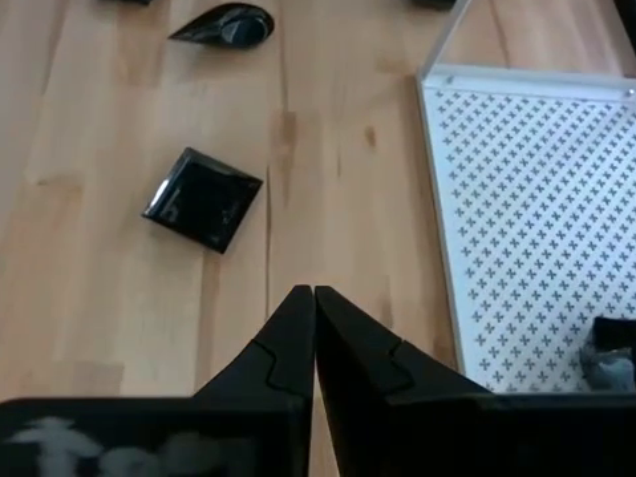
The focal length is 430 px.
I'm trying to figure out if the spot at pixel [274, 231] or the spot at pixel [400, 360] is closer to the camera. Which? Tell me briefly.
The spot at pixel [400, 360], I think.
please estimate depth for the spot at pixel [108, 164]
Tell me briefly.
The spot at pixel [108, 164] sits about 30.5 centimeters away.
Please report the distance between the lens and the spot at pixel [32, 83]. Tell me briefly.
Somewhere near 31.9 centimeters.
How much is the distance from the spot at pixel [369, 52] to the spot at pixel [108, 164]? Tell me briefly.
Approximately 24.4 centimeters.
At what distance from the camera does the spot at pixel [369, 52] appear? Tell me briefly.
Looks like 39.1 centimeters.
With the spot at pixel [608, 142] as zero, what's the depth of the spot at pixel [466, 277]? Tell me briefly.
I'd say -7.6 centimeters.
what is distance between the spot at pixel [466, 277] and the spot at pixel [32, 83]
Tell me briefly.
Around 36.3 centimeters, point to point.
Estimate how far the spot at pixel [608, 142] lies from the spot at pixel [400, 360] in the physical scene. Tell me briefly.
I'd say 41.6 centimeters.
